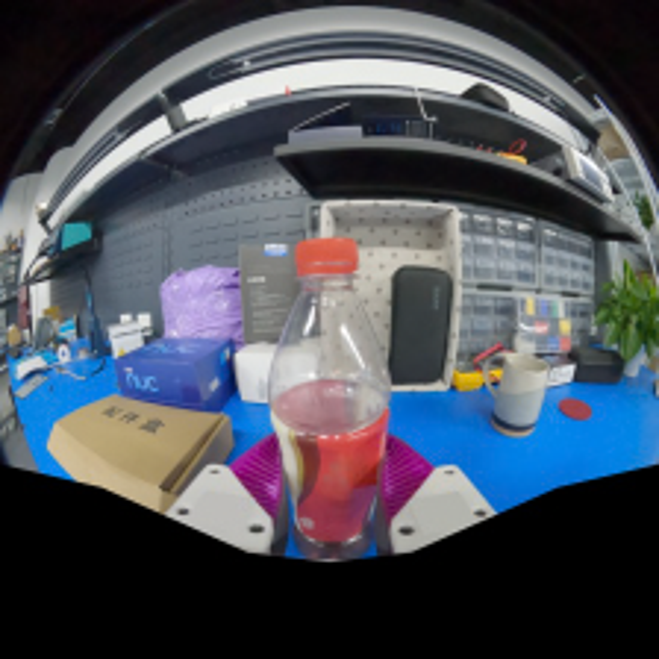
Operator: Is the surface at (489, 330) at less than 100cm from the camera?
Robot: yes
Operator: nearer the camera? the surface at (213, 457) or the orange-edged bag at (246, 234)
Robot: not found
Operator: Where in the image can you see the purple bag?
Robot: (201, 301)
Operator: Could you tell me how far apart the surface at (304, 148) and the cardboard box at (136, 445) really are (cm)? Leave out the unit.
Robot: 48.4
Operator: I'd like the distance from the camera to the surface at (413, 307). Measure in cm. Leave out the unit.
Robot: 43.0
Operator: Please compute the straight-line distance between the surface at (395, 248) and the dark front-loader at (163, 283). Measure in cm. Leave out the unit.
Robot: can't see any dark front-loader
